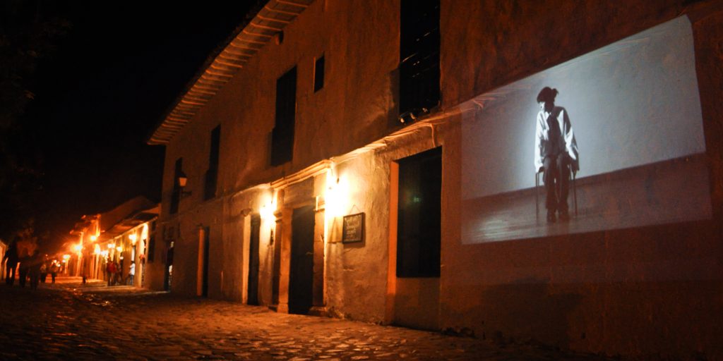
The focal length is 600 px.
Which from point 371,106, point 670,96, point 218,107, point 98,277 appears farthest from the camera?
point 98,277

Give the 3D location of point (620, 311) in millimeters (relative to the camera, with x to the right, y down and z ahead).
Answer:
(2239, 1136, 5199)

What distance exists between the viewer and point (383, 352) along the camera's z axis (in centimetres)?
609

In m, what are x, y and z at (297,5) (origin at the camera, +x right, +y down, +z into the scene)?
(-1.30, -3.56, 12.27)

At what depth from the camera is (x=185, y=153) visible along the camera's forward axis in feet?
66.8

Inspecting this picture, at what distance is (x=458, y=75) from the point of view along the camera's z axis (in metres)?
7.68

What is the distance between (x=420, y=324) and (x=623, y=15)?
14.8 ft

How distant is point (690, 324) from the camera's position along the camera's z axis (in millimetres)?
4660

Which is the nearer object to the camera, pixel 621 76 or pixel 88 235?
pixel 621 76

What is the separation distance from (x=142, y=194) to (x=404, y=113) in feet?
115

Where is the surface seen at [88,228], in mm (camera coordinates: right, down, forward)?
(-25604, 4538, 56531)

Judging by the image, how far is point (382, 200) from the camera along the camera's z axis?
8.88 m

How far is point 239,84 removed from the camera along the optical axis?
51.2 ft

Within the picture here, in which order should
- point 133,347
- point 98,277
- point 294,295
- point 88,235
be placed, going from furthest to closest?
point 88,235 → point 98,277 → point 294,295 → point 133,347

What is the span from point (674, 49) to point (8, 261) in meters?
21.5

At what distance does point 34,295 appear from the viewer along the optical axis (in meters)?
15.5

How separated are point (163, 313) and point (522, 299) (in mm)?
7082

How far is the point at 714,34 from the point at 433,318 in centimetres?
457

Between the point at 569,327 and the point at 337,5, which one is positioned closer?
the point at 569,327

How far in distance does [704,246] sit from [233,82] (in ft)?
43.9

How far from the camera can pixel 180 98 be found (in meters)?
18.2

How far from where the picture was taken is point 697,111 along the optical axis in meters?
4.77

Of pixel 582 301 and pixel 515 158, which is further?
pixel 515 158
